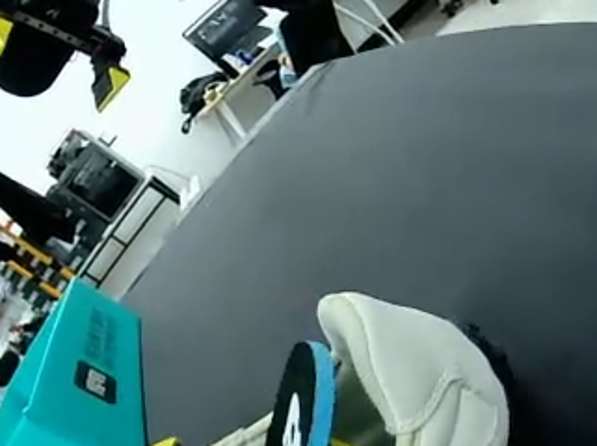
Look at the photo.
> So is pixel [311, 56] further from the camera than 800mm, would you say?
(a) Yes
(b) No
(a)
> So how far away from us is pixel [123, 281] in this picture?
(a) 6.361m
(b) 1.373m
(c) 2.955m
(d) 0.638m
(c)
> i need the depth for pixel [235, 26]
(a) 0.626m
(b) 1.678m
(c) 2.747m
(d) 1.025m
(c)
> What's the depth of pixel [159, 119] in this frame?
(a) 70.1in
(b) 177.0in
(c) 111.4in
(c)
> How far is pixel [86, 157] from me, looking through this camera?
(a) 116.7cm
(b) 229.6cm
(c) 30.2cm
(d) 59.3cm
(b)
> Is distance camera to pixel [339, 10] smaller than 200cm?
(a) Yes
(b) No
(b)
